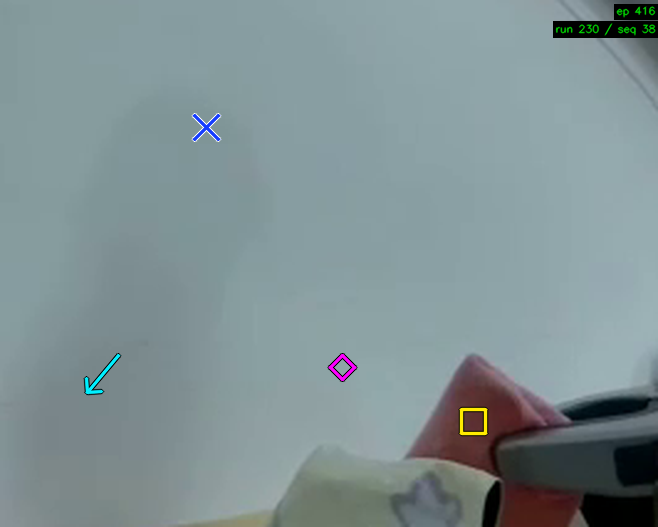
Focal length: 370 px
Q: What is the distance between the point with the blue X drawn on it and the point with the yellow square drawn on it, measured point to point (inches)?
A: That's roughly 19.5 in.
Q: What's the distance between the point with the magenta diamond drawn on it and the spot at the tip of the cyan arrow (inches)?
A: ~13.4 in
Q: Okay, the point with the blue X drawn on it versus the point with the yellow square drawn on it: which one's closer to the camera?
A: The point with the yellow square drawn on it is closer to the camera.
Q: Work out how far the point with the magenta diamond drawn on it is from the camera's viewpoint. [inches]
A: It's roughly 20.9 in from the lens.
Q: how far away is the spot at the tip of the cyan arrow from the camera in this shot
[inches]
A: It's 15.3 in away.
